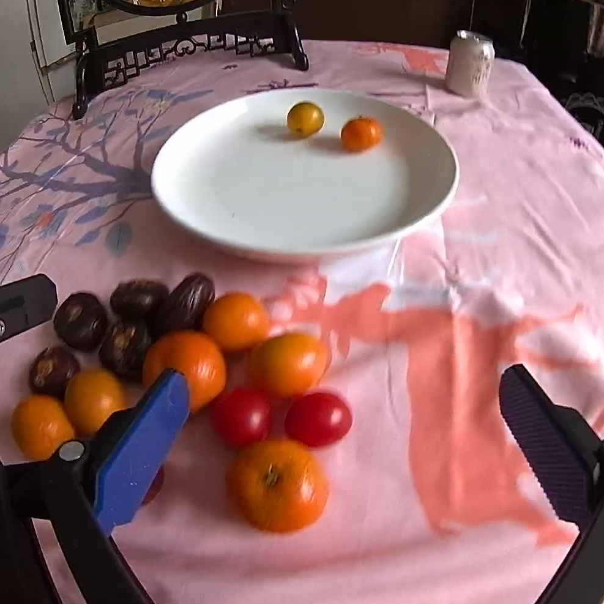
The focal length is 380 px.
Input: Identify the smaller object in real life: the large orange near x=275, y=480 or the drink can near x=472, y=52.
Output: large orange
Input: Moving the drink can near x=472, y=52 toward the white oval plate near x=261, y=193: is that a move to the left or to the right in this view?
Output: left
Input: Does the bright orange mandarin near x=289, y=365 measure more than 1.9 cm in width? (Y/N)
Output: Y
